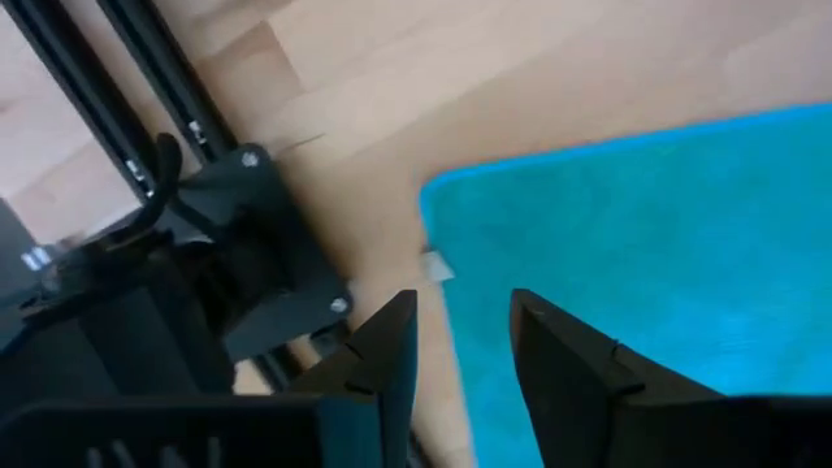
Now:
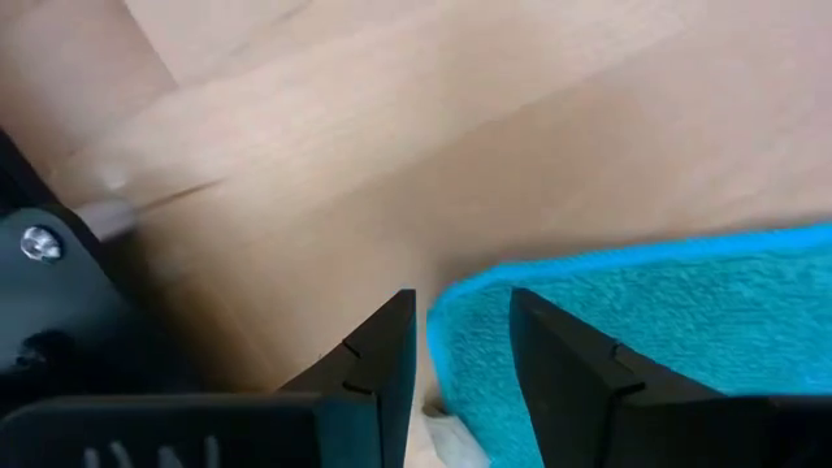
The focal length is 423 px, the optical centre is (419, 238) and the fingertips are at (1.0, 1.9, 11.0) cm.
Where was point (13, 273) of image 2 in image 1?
[234, 173]
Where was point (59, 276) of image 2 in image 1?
[255, 174]
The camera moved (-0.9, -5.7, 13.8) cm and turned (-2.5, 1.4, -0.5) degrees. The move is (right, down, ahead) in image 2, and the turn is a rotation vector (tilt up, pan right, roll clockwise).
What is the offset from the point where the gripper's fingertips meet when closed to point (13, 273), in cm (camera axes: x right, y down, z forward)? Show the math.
Match in image 1: (234, 173)
Lens distortion: small
Without the rotation = (234, 173) rotated by (2.5, -1.4, 0.5) degrees = (221, 151)
Disparity in x = 221 - 13 = 208 px
Pixels from centre = 221 - 419 = -198 px
Depth = (focal length × move right - pixels from centre × move ahead) / disparity = (423 × (-0.9) - (-198) × 13.8) / 208 = (-380.7 - (-2732.4)) / 208 = 2351.7 / 208 = 11.3 cm
Right of the camera ≈ -11.0 cm
Down from the camera ≈ 0.9 cm
Offset = (right, down, depth) - fingertips = (-11.0, 0.9, 11.3) - (1.0, 1.9, 11.0) = (-12.0, -1.0, 0.3) cm
Between the fingers? no
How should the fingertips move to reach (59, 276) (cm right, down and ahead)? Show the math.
Match in image 1: (255, 174)
Lens distortion: small
Without the rotation = (255, 174) rotated by (2.5, -1.4, 0.5) degrees = (242, 153)
Disparity in x = 242 - 59 = 183 px
Pixels from centre = 242 - 419 = -177 px
Depth = (focal length × move right - pixels from centre × move ahead) / disparity = (423 × (-0.9) - (-177) × 13.8) / 183 = (-380.7 - (-2442.6)) / 183 = 2061.9 / 183 = 11.3 cm
Right of the camera ≈ -9.8 cm
Down from the camera ≈ 1.0 cm
Offset = (right, down, depth) - fingertips = (-9.8, 1.0, 11.3) - (1.0, 1.9, 11.0) = (-10.8, -0.9, 0.3) cm
Between the fingers? no
